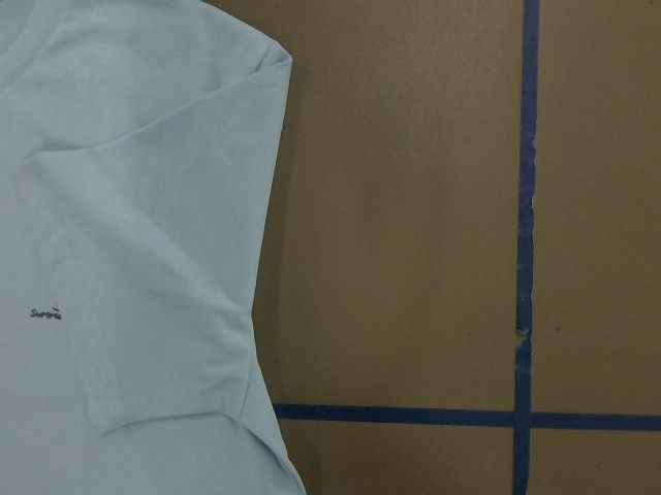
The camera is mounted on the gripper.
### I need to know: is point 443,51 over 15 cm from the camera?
yes

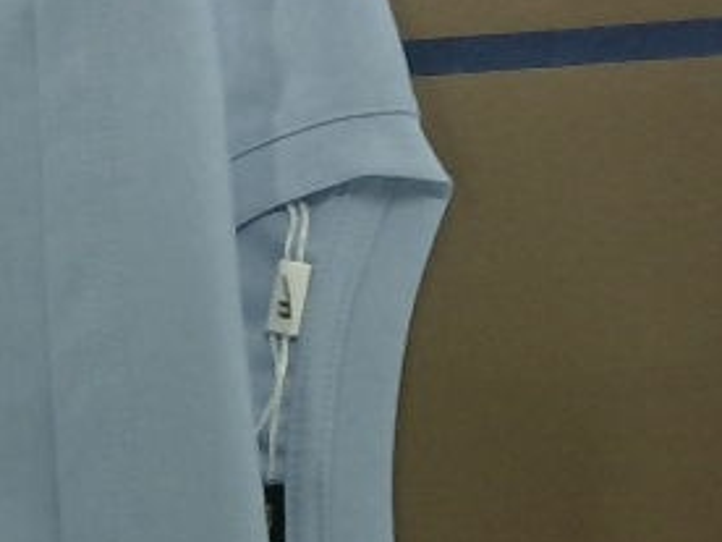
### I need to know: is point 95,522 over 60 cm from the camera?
no

